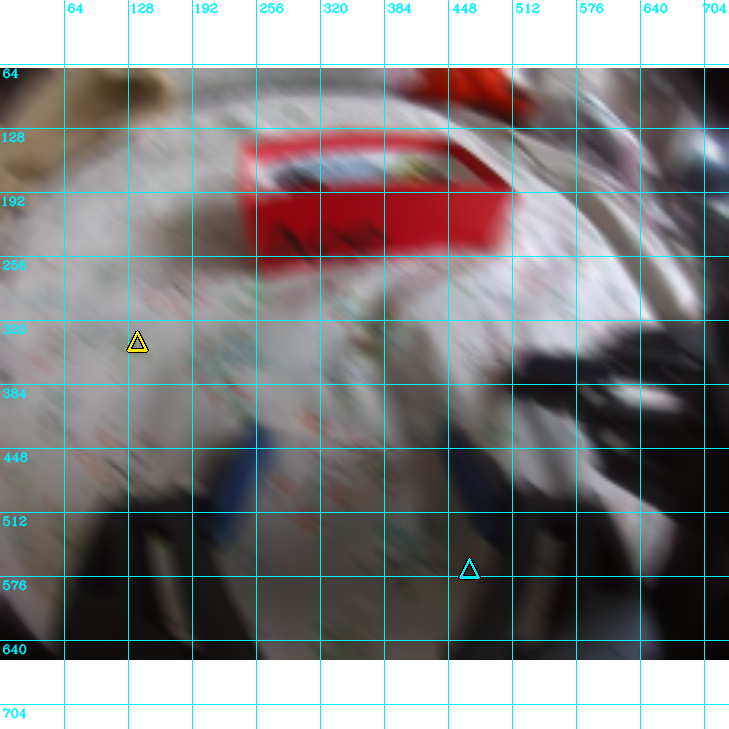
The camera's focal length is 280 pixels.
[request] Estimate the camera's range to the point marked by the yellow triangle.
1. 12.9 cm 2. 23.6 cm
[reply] 1
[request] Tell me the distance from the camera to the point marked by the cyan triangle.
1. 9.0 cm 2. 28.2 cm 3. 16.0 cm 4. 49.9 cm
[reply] 1
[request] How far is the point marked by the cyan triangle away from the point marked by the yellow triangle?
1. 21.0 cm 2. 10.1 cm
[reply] 1
